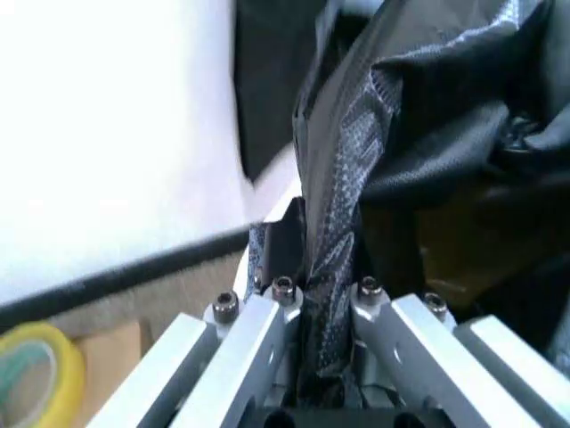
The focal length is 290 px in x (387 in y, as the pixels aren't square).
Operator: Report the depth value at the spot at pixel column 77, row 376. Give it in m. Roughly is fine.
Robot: Looks like 0.40 m.
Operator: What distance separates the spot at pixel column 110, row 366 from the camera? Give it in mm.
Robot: Roughly 432 mm from the viewpoint.
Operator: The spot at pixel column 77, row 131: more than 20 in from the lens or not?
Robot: no
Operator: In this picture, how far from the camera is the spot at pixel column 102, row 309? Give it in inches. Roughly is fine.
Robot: It's roughly 20 in from the lens.
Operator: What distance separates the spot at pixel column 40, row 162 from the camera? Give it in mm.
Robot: Its depth is about 347 mm.
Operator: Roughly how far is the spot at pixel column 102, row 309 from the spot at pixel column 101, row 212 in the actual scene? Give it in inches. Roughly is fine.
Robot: It comes to 7 in.
